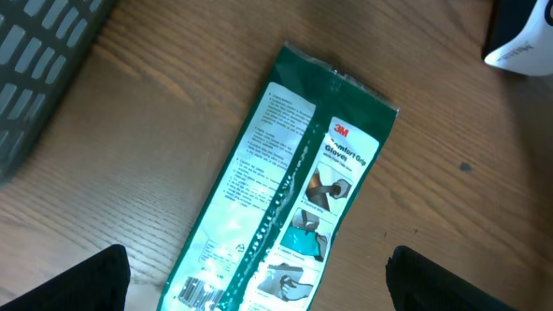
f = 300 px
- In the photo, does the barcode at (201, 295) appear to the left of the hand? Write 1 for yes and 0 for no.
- 1
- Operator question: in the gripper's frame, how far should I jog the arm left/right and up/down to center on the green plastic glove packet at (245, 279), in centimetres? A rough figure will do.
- The alignment correction needed for the green plastic glove packet at (245, 279) in the tool frame is 1 centimetre to the left and 15 centimetres down.
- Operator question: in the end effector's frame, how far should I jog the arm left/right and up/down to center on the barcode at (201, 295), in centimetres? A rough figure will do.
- To center the barcode at (201, 295) on the tool axis, the gripper moves 5 centimetres left and 17 centimetres down.
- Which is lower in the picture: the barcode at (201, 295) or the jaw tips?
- The barcode at (201, 295) is lower in the picture.
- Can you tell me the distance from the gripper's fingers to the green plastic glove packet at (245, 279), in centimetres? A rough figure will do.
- The straight-line distance between the gripper tips and the green plastic glove packet at (245, 279) is 20 centimetres.
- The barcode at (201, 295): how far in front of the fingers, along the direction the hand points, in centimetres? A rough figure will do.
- For the fingertips to be even with the barcode at (201, 295), the arm must advance 12 centimetres.
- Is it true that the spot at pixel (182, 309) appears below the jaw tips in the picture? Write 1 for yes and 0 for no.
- 1.
